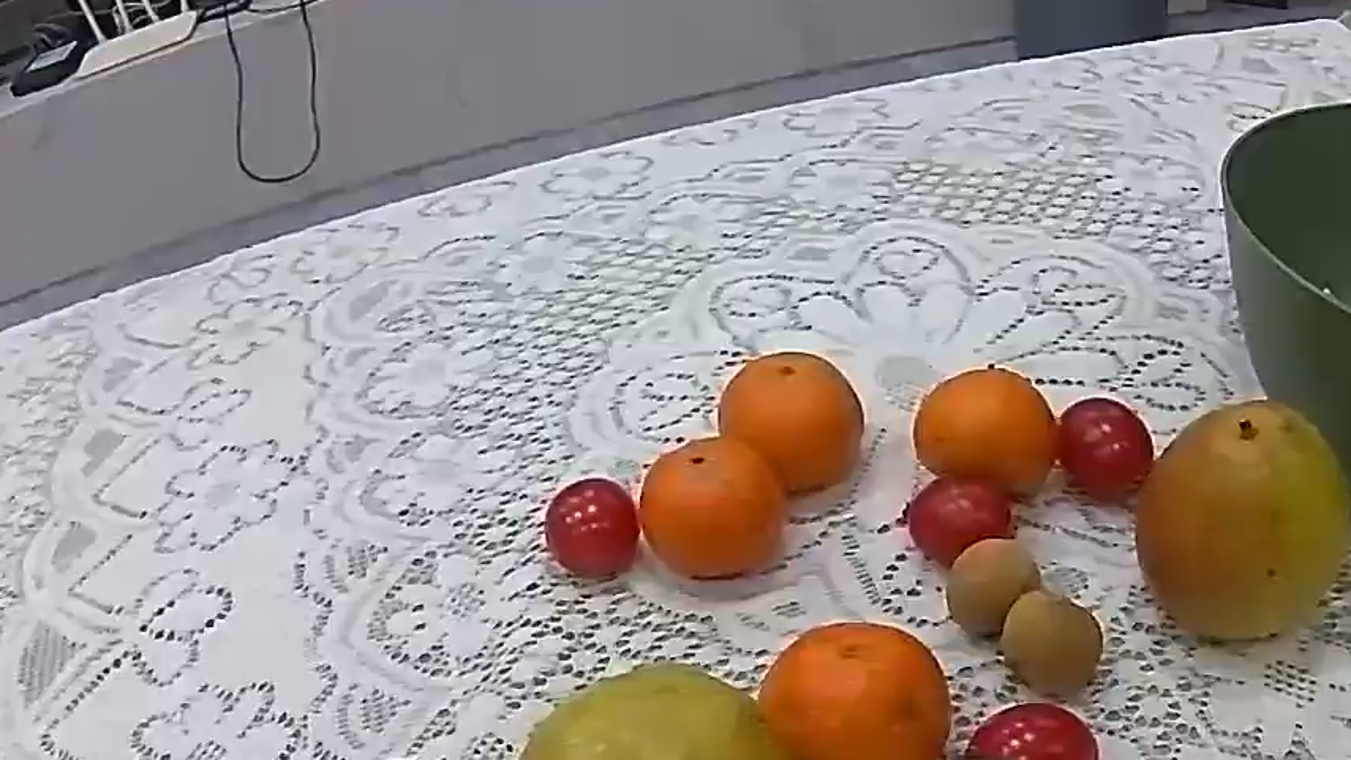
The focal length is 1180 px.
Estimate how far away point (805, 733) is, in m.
0.281
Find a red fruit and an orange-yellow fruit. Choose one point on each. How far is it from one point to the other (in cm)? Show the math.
Red fruit: pixel (956, 512), depth ~ 34.2 cm
Orange-yellow fruit: pixel (789, 406), depth ~ 37.5 cm
Offset across the image ~ 5.8 cm
Depth offset = 37.5 - 34.2 = 3.3 cm
Total distance = sqrt(offset across the image**2 + depth offset**2) = sqrt(5.8**2 + 3.3**2) = 6.7 cm
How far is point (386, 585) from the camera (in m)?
0.391
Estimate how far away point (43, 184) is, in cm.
162.0
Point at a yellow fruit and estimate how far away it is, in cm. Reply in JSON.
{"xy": [1245, 512], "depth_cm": 27.6}
